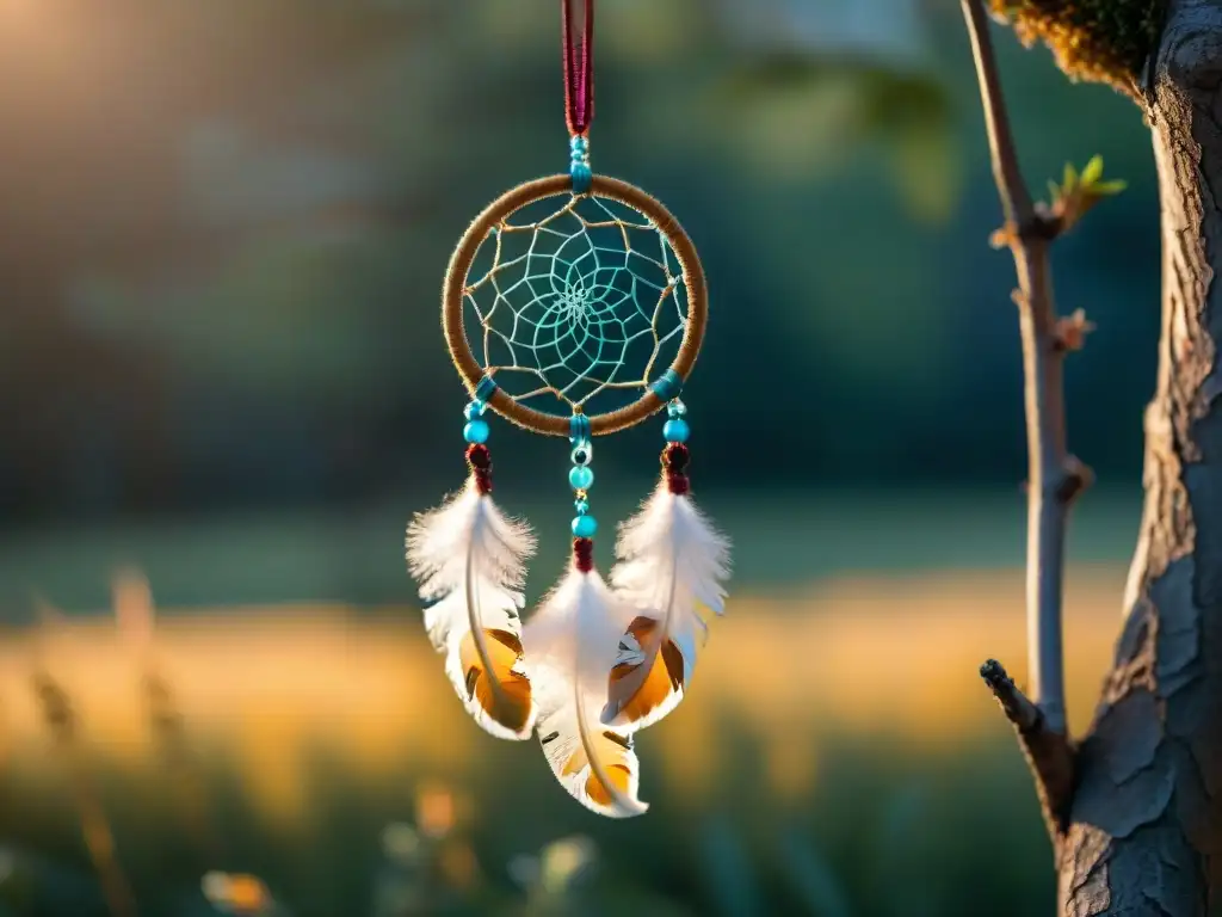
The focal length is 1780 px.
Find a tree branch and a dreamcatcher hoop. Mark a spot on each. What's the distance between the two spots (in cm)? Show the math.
Tree branch: at (1036, 748), depth ≈ 66.8 cm
Dreamcatcher hoop: at (461, 290), depth ≈ 63.3 cm
Offset across the image ≈ 27.2 cm
Depth offset = 66.8 - 63.3 = 3.5 cm
Distance = √(offset across the image² + depth offset²) = √(27.2² + 3.5²) = 27.4 cm
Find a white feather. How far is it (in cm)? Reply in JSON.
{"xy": [470, 589], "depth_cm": 62.9}
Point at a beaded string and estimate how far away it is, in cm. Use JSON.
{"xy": [581, 492], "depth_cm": 62.8}
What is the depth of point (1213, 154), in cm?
63.6
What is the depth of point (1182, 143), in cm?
64.1
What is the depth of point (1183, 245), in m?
0.661
